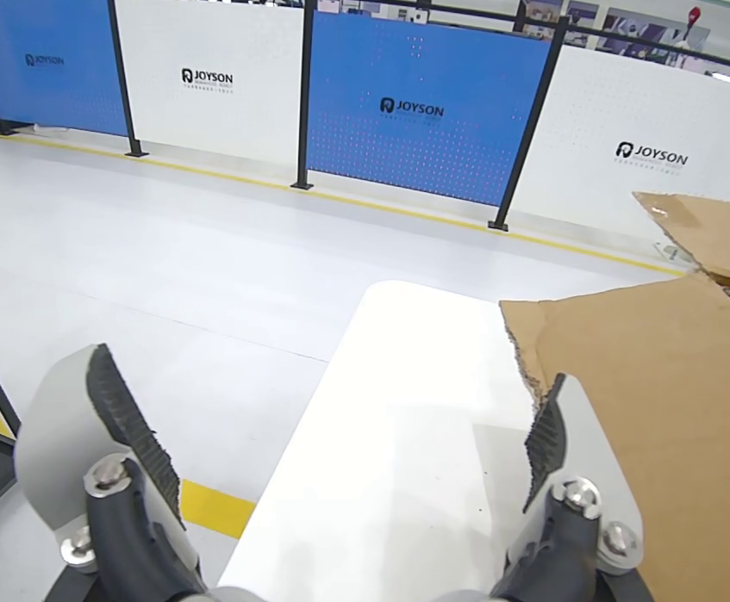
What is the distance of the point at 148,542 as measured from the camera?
6.4 centimetres

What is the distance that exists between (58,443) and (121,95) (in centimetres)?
394.6

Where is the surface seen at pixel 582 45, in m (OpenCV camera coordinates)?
(1.243, -1.465, 2.549)

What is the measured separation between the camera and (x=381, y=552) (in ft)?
0.74

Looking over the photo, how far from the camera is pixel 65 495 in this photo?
73 mm

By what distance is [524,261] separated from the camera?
248.1cm

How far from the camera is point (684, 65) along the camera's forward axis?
2521mm

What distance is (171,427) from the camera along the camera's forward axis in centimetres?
110.4

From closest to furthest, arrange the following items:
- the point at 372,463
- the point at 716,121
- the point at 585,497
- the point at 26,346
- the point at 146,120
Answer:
1. the point at 585,497
2. the point at 372,463
3. the point at 26,346
4. the point at 716,121
5. the point at 146,120

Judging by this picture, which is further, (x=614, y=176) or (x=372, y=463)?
(x=614, y=176)

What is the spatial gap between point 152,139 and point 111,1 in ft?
2.97

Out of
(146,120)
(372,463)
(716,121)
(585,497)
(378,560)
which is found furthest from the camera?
(146,120)

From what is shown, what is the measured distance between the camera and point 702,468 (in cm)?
15.2

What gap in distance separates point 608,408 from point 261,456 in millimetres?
1037

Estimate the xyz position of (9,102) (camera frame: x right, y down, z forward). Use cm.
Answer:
(-300.2, -170.3, 341.0)

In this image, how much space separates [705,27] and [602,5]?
989 mm

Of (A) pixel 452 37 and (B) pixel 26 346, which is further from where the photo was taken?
(A) pixel 452 37

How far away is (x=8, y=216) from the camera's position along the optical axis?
6.918 ft

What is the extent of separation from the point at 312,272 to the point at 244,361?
2.377ft

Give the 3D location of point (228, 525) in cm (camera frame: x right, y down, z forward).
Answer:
(-32.0, 52.6, 88.9)

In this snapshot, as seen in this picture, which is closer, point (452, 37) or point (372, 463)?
point (372, 463)

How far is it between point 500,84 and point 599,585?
298.4cm

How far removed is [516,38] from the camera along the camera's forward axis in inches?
99.23
